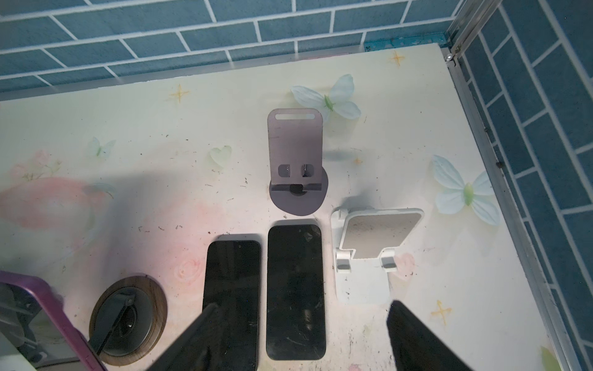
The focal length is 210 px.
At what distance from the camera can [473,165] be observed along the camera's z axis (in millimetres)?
313

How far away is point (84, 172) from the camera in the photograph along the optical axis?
0.328m

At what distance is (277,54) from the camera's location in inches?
15.28

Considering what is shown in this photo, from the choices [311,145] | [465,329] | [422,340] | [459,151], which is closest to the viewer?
[422,340]

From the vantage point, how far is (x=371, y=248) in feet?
0.727

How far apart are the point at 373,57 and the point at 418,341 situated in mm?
410

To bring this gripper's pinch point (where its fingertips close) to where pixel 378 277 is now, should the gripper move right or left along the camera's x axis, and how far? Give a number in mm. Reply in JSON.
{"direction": "right", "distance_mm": 102}

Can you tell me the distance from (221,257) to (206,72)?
311mm

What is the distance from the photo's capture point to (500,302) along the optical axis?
10.34 inches

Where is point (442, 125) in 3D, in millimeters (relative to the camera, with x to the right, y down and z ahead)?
(229, -98, 332)

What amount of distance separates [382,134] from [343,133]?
0.060 metres

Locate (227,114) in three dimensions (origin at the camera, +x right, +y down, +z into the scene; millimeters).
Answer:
(-119, -120, 349)

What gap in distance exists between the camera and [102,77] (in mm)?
403

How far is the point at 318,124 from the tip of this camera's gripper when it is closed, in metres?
0.176

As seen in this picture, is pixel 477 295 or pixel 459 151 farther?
pixel 459 151

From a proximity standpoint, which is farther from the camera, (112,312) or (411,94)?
(411,94)

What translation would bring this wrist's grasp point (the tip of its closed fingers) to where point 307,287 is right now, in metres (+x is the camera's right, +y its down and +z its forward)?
(0.010, 0.063, 0.172)

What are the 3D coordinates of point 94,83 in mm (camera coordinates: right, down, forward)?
(-382, -190, 389)

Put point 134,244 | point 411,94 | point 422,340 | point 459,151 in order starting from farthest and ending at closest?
point 411,94 > point 459,151 > point 134,244 > point 422,340

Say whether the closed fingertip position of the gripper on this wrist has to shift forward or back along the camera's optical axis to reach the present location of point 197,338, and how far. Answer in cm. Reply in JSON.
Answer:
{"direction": "back", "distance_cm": 2.1}

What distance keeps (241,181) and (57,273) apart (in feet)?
0.901

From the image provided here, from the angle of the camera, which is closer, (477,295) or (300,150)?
(300,150)

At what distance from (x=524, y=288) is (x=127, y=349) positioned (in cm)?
49.9

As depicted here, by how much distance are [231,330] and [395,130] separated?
35.1cm

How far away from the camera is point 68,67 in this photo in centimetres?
38.2

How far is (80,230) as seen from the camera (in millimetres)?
302

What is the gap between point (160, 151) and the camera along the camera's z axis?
1.095 feet
